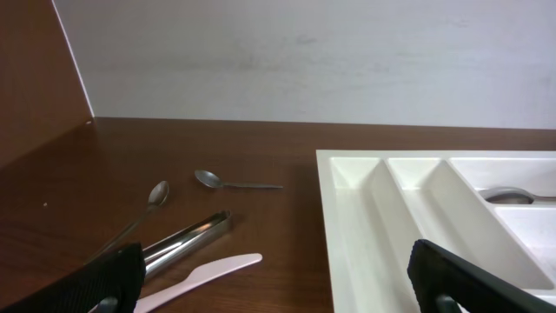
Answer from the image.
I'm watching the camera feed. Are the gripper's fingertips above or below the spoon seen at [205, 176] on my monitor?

Below.

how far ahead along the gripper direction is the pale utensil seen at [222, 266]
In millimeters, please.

144

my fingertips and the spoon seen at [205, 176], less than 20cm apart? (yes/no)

No.

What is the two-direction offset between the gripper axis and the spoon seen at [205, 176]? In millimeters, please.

left by 110, then down by 140

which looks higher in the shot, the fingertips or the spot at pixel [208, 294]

The fingertips.

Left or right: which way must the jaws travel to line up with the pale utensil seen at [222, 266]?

left

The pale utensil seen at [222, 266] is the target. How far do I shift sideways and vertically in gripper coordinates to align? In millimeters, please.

left by 58, then down by 161

